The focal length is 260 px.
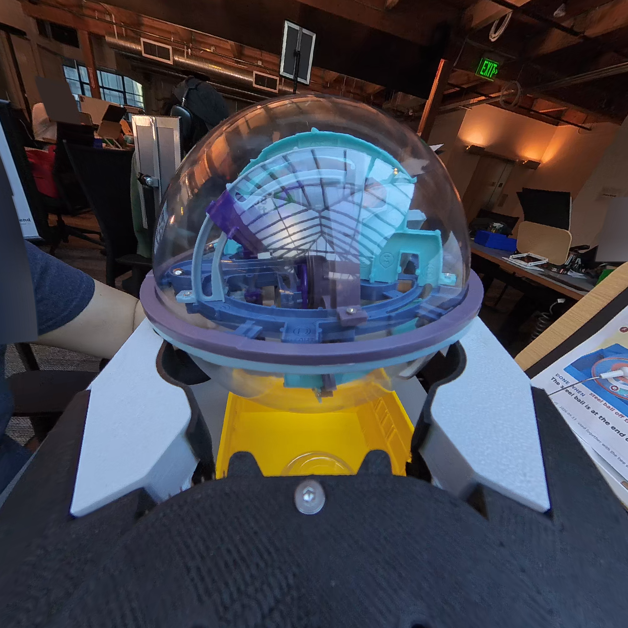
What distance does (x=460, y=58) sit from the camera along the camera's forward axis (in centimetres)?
424.4

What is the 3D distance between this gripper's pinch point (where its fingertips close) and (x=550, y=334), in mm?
376

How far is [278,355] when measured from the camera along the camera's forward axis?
0.072 meters

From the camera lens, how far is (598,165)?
150.85 inches

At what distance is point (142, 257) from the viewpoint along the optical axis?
114.1cm

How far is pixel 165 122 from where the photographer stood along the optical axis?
2.140 feet

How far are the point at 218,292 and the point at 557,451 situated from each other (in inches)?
3.99

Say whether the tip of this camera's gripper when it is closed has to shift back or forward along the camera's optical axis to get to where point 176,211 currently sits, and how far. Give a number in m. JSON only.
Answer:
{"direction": "back", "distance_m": 0.052}

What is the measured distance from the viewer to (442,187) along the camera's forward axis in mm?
101

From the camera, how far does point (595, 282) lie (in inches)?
65.37

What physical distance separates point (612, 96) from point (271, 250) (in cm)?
771.9

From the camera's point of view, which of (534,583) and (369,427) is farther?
(369,427)

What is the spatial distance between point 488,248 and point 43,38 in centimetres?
828.5

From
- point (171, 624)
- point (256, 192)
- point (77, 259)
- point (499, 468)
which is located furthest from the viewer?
point (77, 259)

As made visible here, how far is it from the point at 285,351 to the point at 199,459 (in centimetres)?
3.9

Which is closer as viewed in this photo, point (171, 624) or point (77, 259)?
point (171, 624)

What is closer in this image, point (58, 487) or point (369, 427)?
point (58, 487)

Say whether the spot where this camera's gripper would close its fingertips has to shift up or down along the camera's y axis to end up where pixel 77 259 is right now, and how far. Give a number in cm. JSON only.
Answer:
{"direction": "up", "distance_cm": 46.2}

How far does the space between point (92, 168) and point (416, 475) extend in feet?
4.988

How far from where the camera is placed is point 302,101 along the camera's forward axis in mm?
103

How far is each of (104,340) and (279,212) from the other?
16.81 inches

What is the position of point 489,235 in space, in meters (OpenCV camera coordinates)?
(1.428, -0.639, 2.148)

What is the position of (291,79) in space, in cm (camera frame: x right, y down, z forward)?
(-17.4, -182.6, 205.0)

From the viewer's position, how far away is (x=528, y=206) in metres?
1.697

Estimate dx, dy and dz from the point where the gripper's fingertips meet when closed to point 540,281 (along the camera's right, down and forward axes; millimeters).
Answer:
(1305, -172, 1363)

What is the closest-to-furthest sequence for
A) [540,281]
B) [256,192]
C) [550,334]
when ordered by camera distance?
[256,192]
[550,334]
[540,281]

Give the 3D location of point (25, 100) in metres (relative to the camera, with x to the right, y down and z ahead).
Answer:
(-4.339, -3.208, 3.961)
